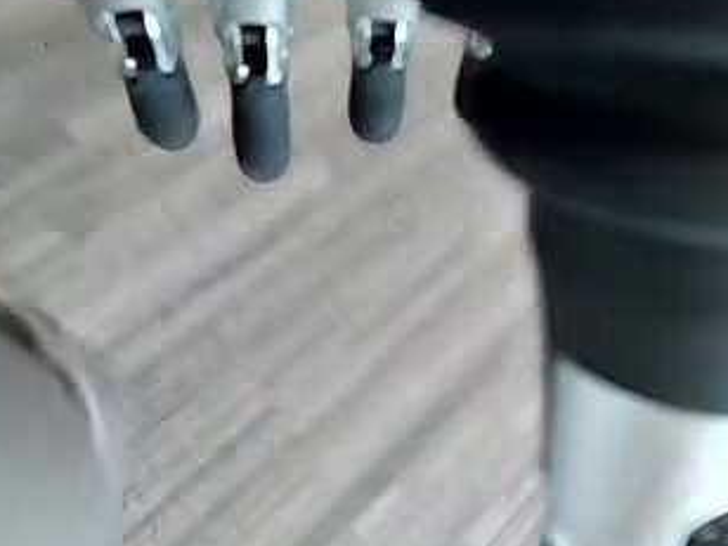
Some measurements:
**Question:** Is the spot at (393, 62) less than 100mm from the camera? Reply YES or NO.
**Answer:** NO

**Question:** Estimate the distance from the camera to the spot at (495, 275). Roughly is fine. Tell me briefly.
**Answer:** Maybe 836mm.

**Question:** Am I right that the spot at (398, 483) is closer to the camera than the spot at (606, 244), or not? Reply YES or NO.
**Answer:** NO

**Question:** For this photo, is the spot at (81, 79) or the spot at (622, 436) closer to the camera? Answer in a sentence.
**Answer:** That would be the spot at (622, 436).

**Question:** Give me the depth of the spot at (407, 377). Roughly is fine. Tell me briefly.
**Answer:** 762mm or so.

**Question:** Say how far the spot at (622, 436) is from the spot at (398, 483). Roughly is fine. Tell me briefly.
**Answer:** Just about 705mm.

